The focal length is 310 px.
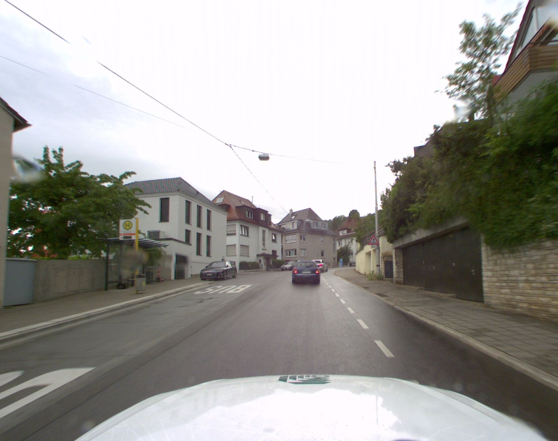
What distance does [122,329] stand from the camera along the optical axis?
7295 mm

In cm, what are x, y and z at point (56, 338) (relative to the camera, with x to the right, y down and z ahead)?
(-476, 254, 687)

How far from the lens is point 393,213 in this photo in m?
16.5

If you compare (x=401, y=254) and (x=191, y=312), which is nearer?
(x=191, y=312)

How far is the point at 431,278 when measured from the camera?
44.7ft

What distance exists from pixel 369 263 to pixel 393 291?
573 inches

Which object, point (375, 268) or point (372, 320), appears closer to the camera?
point (372, 320)

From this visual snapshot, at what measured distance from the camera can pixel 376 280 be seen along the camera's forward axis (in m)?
19.7

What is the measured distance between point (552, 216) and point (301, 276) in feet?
42.4

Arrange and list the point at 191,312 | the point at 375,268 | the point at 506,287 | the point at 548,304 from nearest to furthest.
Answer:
the point at 548,304, the point at 506,287, the point at 191,312, the point at 375,268

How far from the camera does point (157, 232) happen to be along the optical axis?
29797mm

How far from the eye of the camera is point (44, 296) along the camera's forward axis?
13.2 m

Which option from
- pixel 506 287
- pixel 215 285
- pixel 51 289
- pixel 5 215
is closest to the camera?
pixel 506 287

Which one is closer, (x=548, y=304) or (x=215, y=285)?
(x=548, y=304)

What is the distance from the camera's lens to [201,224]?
34351 mm

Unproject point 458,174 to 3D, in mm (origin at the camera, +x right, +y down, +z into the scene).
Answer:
(5468, -1369, 9330)

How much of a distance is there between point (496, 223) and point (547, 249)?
157cm

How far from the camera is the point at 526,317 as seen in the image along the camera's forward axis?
643 cm

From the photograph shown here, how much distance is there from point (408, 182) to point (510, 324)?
28.1ft

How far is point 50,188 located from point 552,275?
2186 centimetres

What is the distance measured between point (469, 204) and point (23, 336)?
11.3 m

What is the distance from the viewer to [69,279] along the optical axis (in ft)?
48.0

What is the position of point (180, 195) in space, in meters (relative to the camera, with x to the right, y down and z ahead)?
(-9.20, -2.15, 30.80)
